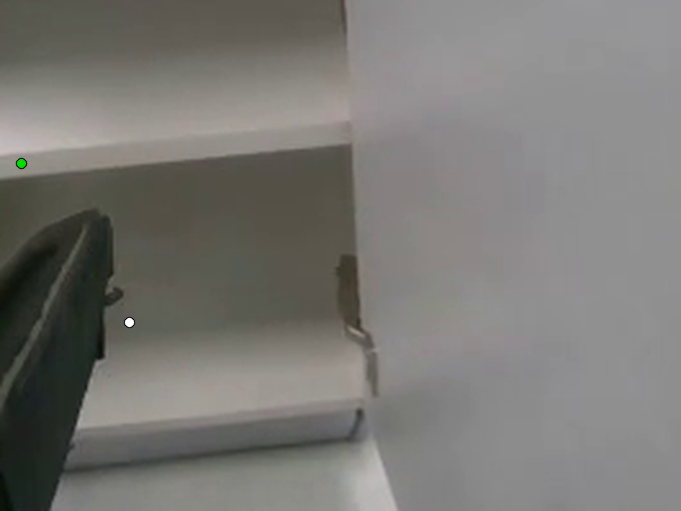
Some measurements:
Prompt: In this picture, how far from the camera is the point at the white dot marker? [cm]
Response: About 69.3cm

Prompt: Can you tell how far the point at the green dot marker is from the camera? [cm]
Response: About 45.4cm

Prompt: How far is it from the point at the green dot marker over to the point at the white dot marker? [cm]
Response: About 26.1cm

